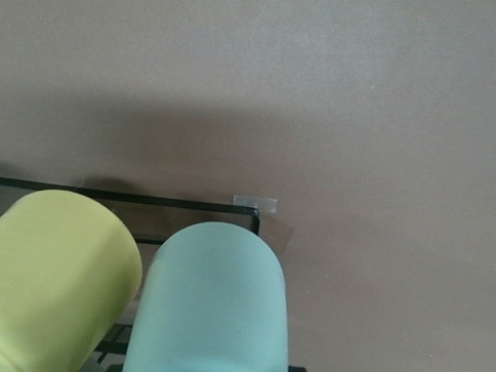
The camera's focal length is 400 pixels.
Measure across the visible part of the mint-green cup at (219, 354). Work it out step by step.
Actual span ≈ 5.7 cm
Edge pixels: (127, 354), (287, 354)
Apparent span = 287 − 127 = 160 px
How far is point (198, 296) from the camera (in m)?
0.149
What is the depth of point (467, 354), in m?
0.325
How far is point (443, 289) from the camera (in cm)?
30.2
